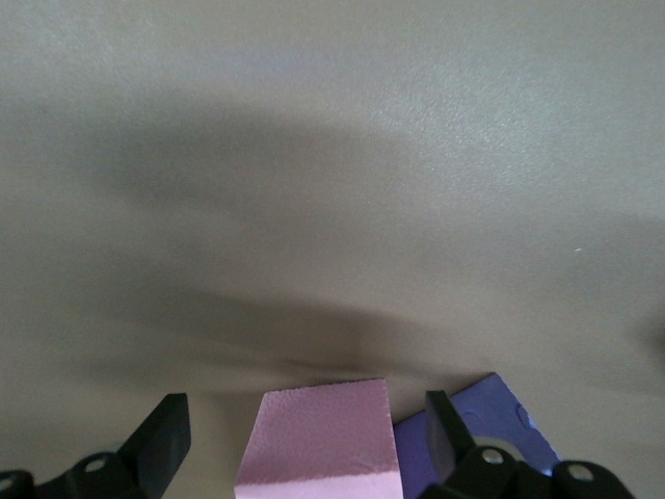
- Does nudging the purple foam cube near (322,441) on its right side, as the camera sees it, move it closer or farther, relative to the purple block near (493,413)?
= farther
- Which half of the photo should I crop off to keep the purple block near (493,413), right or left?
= left
